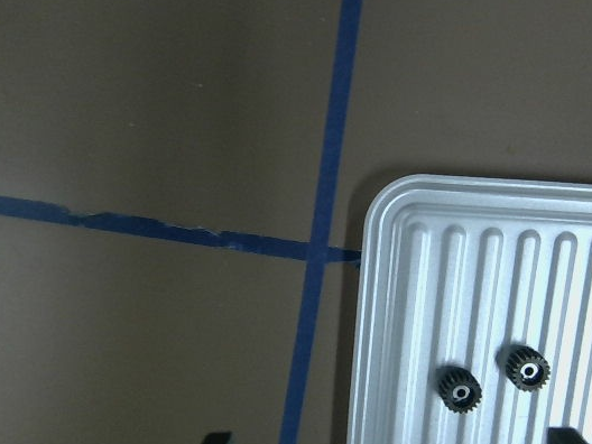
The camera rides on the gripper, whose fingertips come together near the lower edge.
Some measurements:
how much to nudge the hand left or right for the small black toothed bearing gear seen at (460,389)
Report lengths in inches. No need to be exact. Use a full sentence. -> The lateral move that lines the hand up with the small black toothed bearing gear seen at (460,389) is 2 inches right.
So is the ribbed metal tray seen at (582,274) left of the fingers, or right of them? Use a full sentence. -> For alignment with the ribbed metal tray seen at (582,274), the direction of travel is right.
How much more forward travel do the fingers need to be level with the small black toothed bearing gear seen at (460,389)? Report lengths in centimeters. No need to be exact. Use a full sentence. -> Looking down the gripper's axis, the fingertips are behind the small black toothed bearing gear seen at (460,389) by 13 centimeters.
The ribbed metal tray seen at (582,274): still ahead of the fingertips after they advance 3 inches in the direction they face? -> Yes.
